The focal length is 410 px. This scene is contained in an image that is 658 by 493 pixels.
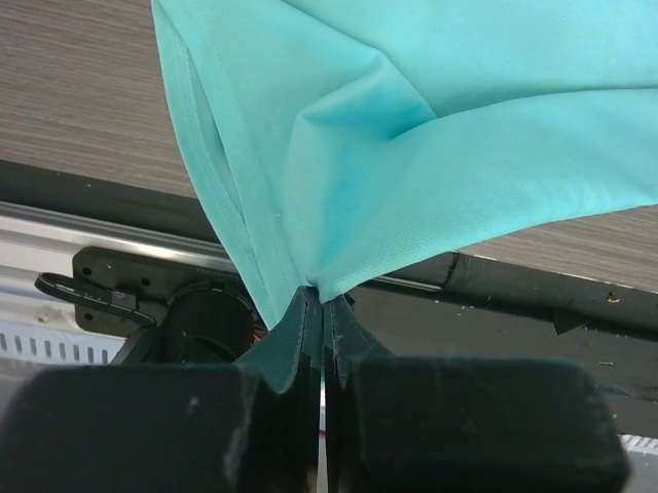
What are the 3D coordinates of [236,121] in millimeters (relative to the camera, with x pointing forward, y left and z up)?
(240, 56, 76)

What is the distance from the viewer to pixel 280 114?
0.239 m

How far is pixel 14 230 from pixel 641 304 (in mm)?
477

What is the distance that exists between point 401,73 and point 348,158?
0.189 ft

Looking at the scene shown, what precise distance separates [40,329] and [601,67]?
1.379 ft

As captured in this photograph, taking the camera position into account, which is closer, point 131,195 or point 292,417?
point 292,417

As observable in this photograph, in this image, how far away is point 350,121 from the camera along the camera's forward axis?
238 mm

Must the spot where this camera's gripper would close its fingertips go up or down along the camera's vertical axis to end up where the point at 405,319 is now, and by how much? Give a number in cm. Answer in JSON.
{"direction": "down", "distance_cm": 3.7}

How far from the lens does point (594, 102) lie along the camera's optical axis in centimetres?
23.8

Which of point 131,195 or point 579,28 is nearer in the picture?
point 579,28

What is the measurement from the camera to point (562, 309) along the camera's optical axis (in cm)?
32.7

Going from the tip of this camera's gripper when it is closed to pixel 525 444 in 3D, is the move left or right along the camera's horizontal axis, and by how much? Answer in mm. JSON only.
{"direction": "right", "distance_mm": 18}

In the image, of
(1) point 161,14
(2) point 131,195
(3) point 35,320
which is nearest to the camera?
(1) point 161,14

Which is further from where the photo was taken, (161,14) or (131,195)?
(131,195)

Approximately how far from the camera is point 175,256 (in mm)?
285

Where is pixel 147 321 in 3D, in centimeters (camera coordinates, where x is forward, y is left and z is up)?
(30.2, 13.7, -5.5)

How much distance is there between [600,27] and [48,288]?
357 millimetres

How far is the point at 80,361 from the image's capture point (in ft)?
1.050

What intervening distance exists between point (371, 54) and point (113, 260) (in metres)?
0.218

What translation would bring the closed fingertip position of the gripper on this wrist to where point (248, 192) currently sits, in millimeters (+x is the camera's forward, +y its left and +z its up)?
(97, 46, 53)

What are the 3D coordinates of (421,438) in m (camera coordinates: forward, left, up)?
(0.030, -0.007, -0.014)

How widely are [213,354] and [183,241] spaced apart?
11.4cm

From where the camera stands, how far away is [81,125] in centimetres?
24.2

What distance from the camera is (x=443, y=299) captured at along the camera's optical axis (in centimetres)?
30.9

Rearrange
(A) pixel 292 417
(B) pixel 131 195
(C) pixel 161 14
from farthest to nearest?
(B) pixel 131 195
(C) pixel 161 14
(A) pixel 292 417

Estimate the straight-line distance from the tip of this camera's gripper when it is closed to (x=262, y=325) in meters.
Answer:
0.168

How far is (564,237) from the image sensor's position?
285 mm
